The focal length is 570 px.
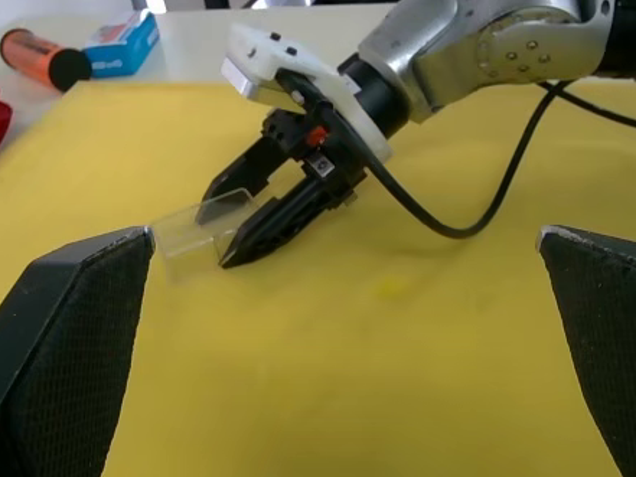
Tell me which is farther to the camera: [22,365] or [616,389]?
[616,389]

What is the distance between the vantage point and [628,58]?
30.8 centimetres

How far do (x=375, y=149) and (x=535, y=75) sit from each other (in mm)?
98

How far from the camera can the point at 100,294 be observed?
78mm

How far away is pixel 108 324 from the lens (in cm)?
8.1

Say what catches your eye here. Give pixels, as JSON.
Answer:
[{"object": "clear cover", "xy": [189, 239]}]

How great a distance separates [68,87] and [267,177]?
0.34 m

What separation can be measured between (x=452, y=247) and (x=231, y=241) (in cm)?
12.5

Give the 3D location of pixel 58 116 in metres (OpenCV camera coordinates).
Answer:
(-0.242, -0.114, 0.519)

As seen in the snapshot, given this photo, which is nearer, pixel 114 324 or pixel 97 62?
pixel 114 324

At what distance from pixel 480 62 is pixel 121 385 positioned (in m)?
0.28

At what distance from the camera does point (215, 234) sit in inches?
13.43

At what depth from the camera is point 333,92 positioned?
30.0 cm

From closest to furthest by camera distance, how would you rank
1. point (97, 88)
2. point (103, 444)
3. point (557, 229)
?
point (103, 444)
point (557, 229)
point (97, 88)

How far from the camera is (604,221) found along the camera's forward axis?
0.32 m

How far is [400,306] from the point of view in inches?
11.80

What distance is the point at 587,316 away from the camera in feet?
0.30

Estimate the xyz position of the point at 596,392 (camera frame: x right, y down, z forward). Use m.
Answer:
(0.041, 0.023, 0.089)
